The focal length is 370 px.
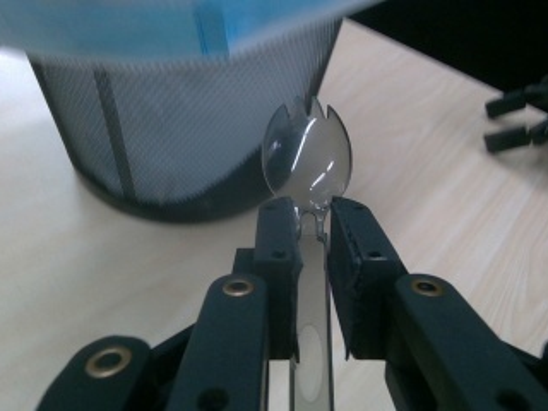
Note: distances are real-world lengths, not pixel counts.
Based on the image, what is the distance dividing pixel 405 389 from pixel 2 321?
0.223m

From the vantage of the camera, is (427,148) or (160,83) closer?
(160,83)

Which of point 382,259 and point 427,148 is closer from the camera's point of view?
point 382,259

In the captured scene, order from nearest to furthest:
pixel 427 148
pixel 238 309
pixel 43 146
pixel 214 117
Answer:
pixel 238 309 < pixel 214 117 < pixel 43 146 < pixel 427 148

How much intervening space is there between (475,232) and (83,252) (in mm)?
301

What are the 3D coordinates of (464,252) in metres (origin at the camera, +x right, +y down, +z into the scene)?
(0.151, 0.037, 0.292)

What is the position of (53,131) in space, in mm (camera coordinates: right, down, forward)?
(-187, -63, 314)

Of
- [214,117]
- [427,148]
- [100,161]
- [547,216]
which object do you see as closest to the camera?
[214,117]

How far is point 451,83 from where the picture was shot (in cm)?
50.3

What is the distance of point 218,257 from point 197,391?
0.208 m

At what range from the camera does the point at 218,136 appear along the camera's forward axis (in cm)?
22.3

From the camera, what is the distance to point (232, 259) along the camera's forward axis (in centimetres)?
25.4

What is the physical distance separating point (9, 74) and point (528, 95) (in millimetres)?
553

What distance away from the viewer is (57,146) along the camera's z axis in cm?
30.3

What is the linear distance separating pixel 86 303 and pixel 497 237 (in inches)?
12.34

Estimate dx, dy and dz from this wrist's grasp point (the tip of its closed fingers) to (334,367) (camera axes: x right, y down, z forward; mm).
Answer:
(25, 86, 102)

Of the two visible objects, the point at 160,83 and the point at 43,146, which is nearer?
the point at 160,83

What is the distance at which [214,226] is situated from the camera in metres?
0.271

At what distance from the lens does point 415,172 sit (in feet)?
1.163

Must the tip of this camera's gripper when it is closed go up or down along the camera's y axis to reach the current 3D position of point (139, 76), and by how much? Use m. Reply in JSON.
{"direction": "up", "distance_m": 0.071}

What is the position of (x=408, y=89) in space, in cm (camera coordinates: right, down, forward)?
(17.0, -14.6, 46.9)

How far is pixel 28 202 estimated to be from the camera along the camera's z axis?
0.856 feet

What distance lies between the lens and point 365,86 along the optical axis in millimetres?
455

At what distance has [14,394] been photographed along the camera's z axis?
18.2cm

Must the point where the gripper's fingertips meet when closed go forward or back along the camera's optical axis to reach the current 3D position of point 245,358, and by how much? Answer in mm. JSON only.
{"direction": "back", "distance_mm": 59}

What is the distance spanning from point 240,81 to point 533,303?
258 millimetres

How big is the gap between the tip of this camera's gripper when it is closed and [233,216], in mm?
172
